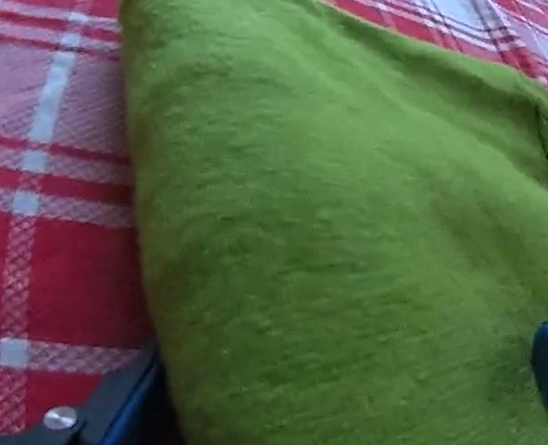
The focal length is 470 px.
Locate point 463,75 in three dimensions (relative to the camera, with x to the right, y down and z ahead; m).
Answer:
(0.073, -0.058, 0.167)

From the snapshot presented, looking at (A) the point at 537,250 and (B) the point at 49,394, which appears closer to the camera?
(B) the point at 49,394

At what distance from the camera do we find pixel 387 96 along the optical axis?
0.474 feet

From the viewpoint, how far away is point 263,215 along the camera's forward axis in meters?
0.092

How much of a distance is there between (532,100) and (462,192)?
0.278 ft

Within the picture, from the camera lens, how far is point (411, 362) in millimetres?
87

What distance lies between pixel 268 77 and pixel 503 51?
0.271m

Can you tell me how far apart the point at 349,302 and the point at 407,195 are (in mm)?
36

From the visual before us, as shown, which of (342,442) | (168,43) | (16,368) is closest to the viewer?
(342,442)

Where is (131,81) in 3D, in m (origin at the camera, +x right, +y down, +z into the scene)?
(-0.040, -0.038, 0.122)

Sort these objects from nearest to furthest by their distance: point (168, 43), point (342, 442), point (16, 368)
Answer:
point (342, 442), point (16, 368), point (168, 43)

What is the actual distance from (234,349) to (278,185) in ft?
0.110

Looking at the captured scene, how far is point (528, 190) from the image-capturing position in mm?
137

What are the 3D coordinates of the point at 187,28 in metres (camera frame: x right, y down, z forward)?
(-0.025, -0.052, 0.120)

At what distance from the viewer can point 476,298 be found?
104 mm

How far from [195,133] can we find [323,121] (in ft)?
0.101

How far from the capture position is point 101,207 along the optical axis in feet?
0.421

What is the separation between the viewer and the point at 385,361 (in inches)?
3.37

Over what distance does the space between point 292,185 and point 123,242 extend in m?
0.056

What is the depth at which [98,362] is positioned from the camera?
0.351ft

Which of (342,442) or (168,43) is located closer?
(342,442)

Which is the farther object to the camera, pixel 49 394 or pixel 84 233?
pixel 84 233

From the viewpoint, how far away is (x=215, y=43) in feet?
0.381
